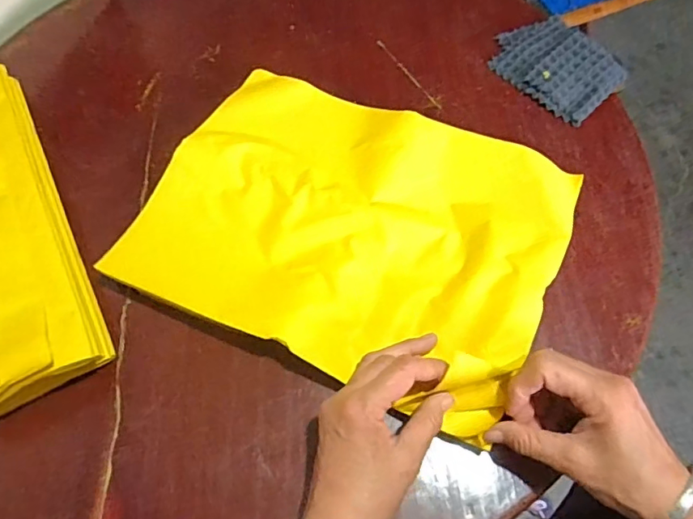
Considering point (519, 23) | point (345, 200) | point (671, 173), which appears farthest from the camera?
point (671, 173)

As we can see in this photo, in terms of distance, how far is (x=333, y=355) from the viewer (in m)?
0.39

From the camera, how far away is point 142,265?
1.376 ft

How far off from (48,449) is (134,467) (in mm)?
68

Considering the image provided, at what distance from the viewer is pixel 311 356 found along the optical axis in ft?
1.26

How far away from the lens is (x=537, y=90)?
0.54 metres

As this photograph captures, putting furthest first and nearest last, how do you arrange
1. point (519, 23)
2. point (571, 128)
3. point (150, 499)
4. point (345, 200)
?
point (519, 23)
point (571, 128)
point (345, 200)
point (150, 499)

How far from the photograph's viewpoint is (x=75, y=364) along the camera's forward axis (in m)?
0.38

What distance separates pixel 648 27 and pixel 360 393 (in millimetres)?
1423

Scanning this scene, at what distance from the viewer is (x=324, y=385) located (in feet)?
1.30

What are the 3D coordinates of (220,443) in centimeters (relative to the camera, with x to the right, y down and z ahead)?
(-9.6, 14.1, 38.7)

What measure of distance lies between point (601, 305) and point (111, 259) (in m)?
0.42

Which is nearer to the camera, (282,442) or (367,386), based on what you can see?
(367,386)

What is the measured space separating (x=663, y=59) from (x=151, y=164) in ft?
4.57

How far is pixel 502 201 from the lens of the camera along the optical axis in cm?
44.2

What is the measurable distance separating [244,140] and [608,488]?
0.40 m

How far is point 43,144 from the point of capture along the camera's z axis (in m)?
0.53

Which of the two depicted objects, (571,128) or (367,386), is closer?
(367,386)

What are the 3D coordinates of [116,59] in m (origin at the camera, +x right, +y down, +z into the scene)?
(-0.261, -0.228, 0.581)

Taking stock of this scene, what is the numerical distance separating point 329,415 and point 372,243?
15.7 cm

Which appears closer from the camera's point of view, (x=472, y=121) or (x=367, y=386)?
(x=367, y=386)

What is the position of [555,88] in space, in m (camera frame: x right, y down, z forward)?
(0.227, -0.186, 0.531)

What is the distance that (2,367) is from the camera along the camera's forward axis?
368 mm
